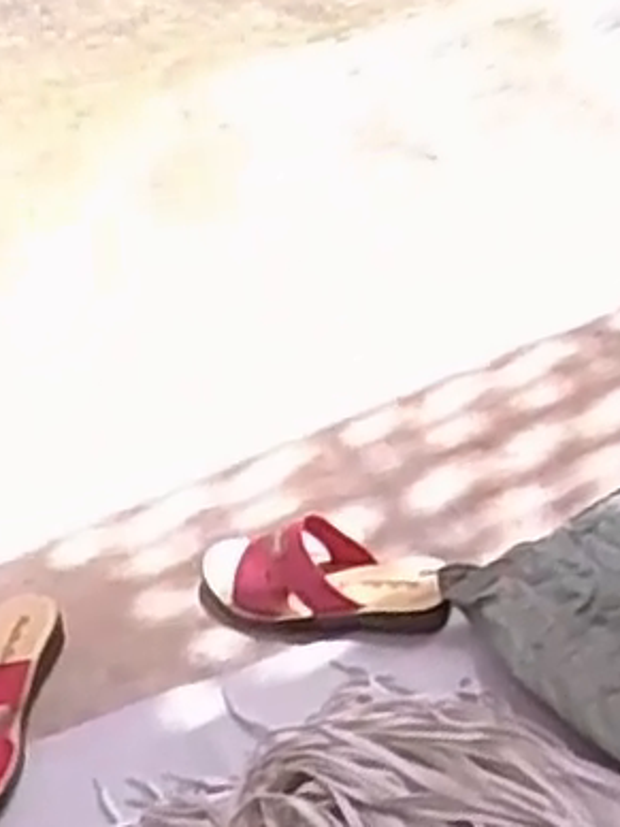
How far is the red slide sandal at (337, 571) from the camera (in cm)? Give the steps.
Endpoints: (200, 580), (445, 568)
Actual span ≈ 21.5 cm
Span in the image = √((445 - 200)² + (580 - 568)²) = 245 px
Focal length ≈ 1320 px
Depth = focal length · actual span / span in the image = 1320 · 21.5 / 245 = 115.8 cm
